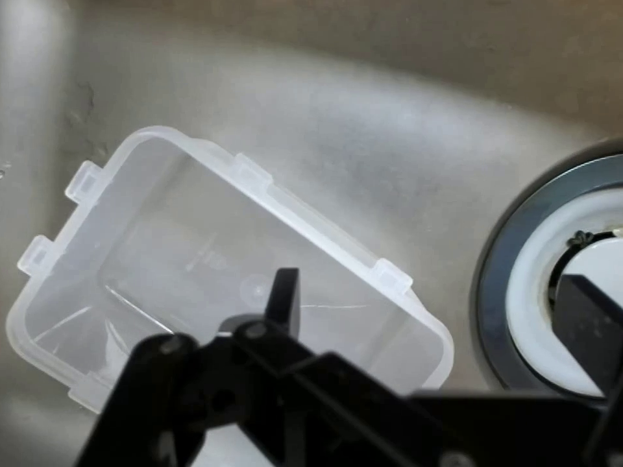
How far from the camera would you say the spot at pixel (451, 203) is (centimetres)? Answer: The spot at pixel (451, 203) sits about 27.4 centimetres away.
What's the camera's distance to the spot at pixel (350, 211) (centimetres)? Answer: Roughly 27.7 centimetres from the viewpoint.
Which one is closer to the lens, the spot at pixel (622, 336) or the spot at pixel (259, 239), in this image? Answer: The spot at pixel (622, 336) is closer.
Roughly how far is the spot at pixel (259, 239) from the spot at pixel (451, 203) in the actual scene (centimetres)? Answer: They're about 11.5 centimetres apart.
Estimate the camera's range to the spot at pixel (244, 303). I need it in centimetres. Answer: It's 29.2 centimetres away.
